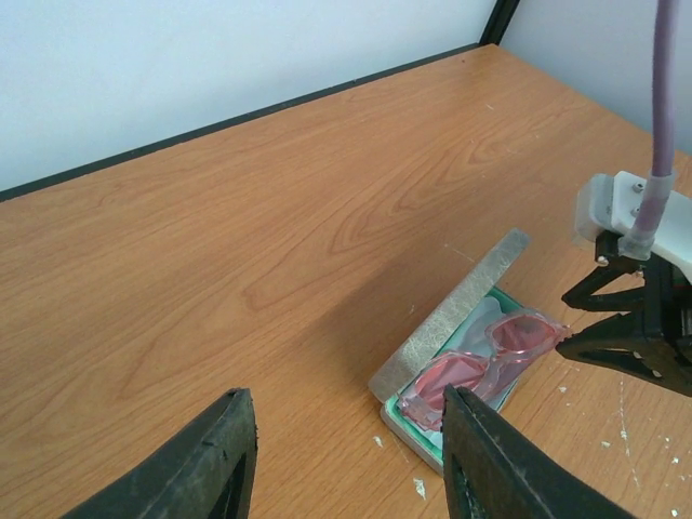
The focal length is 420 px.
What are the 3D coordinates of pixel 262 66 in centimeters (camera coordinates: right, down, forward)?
(-9.4, -22.7, 49.2)

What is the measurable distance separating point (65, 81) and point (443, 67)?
0.530 meters

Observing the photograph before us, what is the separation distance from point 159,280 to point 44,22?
21.4 centimetres

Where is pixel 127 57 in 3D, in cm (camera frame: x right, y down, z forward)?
(-19.5, -18.4, 37.9)

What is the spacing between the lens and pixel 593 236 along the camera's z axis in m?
0.222

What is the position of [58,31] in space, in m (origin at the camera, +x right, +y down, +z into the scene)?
(-0.223, -0.180, 0.329)

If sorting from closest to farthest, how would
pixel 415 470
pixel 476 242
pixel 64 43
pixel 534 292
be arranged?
pixel 415 470 → pixel 64 43 → pixel 534 292 → pixel 476 242

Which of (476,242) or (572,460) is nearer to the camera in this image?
(572,460)

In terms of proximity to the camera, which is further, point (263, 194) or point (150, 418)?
point (263, 194)

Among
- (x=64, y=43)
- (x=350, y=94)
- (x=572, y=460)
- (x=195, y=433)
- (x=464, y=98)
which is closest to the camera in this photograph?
(x=195, y=433)

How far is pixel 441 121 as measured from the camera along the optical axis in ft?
1.846

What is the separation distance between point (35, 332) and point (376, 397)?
0.776 feet

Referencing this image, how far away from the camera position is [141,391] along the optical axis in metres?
0.276

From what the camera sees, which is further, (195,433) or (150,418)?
(150,418)

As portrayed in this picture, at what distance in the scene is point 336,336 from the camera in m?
0.330

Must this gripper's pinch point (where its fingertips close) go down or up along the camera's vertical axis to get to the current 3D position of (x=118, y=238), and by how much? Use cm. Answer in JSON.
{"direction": "up", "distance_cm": 5.3}

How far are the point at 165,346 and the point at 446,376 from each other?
20.2cm

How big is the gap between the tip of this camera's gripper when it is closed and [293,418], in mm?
206

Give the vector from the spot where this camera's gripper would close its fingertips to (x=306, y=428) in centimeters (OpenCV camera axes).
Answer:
(-2.5, 7.7, 18.7)

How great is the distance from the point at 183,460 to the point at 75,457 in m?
0.241

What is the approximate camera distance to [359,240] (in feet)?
1.306

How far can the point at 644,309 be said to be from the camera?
0.236 m

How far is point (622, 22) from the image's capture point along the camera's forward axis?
662 mm

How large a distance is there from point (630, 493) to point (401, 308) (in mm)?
208

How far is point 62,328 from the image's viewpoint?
0.957 ft

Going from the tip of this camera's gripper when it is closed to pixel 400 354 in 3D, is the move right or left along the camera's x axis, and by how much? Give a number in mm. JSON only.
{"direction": "right", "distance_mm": 32}

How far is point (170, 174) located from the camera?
0.404m
